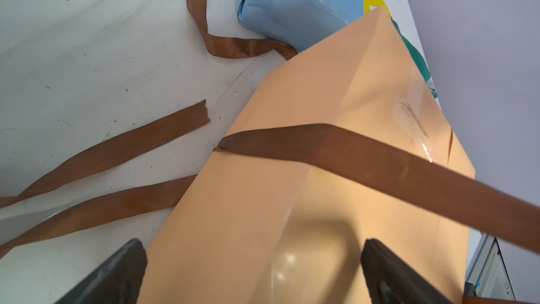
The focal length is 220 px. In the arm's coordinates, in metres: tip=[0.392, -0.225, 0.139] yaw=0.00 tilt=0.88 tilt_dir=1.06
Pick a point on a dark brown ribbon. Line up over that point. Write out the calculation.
Dark brown ribbon: at (134, 142)
Where the gripper would land: (257, 251)
Offset right in the picture: about -0.050 m
Offset up in the picture: about 0.060 m
Picture right, in the arm's axes = (cos(yaw), sin(yaw)) = (cos(0.00), sin(0.00)) = (1.000, 0.000)
Picture up, in the arm's axes = (-sin(yaw), cos(yaw)) = (0.000, 1.000)
Move = offset right * picture right + offset up * picture up = -0.050 * (1.000, 0.000) + 0.060 * (0.000, 1.000) = (-0.050, 0.060) m
Goal = tip + move = (0.392, -0.225) + (-0.050, 0.060) = (0.342, -0.165) m
Distance to move = sqrt((-0.050)^2 + 0.060^2) = 0.078 m
Lined up before moving (within 0.02 m)? 0.078 >= 0.02, so no
